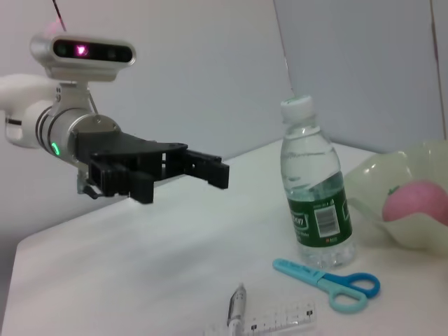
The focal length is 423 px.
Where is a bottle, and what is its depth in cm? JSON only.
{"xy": [314, 196], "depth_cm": 40.5}
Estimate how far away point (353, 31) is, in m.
0.660
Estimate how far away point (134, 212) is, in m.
0.754
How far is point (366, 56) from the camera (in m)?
0.652
